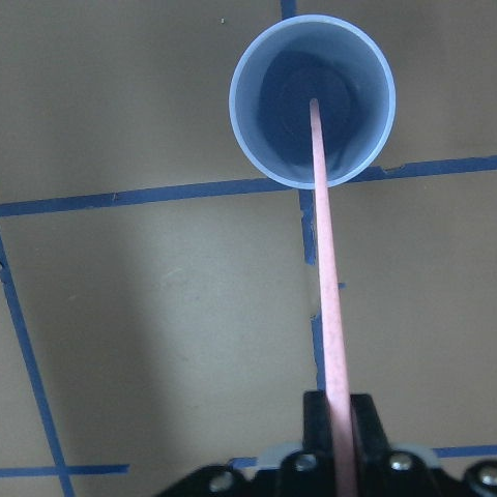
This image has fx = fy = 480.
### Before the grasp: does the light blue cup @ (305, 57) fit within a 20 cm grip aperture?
yep

